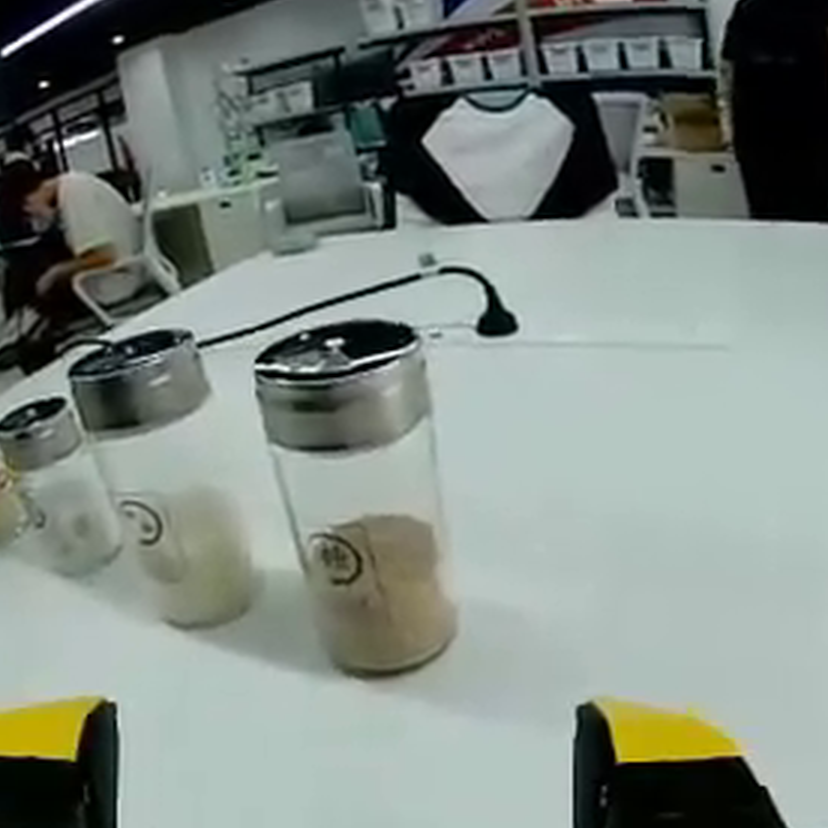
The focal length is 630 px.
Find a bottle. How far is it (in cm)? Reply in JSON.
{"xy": [340, 388], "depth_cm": 17.5}
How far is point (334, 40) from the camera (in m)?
4.888
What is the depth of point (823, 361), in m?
0.380
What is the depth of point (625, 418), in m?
0.363
